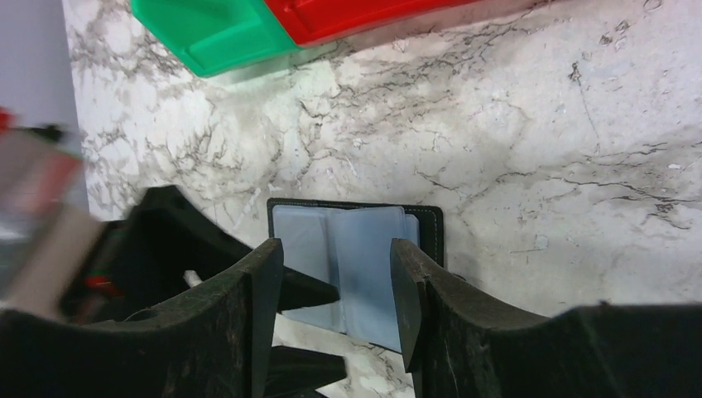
Of point (x=429, y=94) and point (x=271, y=119), which one is farther from the camera?
point (x=271, y=119)
Range to point (x=432, y=72) (centimeters)?
21.1 cm
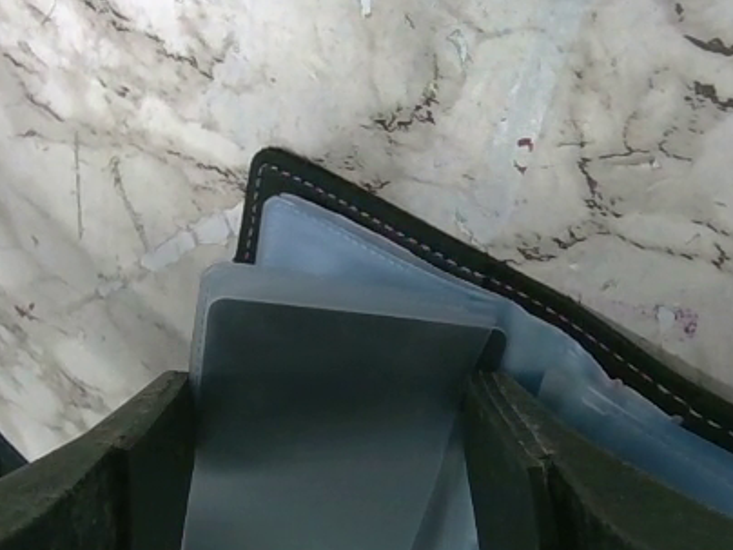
Of point (x=661, y=530) and point (x=262, y=62), which one is farther from the camera?
point (x=262, y=62)
Range to point (x=296, y=527) (centimeters)?
16.1 cm
